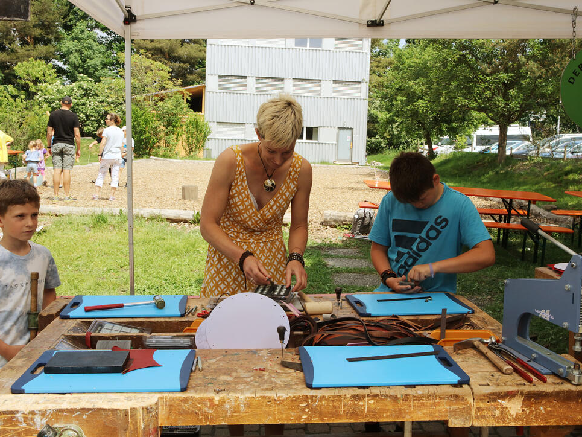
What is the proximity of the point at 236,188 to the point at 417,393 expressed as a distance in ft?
4.76

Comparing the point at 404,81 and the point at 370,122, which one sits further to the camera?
the point at 370,122

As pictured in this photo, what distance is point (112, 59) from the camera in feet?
127

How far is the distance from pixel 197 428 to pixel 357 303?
933 mm

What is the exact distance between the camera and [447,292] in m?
2.66

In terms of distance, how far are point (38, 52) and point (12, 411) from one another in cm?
3908

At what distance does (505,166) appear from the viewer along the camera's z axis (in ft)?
60.3

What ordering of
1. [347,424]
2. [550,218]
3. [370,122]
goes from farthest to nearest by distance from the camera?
[370,122], [550,218], [347,424]

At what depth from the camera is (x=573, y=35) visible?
386 cm

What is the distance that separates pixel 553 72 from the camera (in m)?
15.8

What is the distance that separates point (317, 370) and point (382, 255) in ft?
4.90

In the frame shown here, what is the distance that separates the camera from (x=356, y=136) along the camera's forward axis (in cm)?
2831

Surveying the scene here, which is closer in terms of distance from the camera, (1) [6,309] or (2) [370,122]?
(1) [6,309]

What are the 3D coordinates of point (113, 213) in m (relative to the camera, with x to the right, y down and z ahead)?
(-2.86, -0.08, 8.81)

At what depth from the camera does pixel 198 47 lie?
41.6 metres

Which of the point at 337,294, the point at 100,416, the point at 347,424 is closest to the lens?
the point at 100,416

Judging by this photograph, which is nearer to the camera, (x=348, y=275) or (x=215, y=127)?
(x=348, y=275)

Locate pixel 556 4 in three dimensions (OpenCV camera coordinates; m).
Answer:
(1.84, -1.48, 3.86)

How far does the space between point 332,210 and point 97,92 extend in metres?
23.2

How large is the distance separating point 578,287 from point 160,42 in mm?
41412

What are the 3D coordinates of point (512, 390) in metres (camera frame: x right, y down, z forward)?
(0.61, 0.47, 1.52)

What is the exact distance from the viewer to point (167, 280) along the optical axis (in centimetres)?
590

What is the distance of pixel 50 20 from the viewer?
121 ft
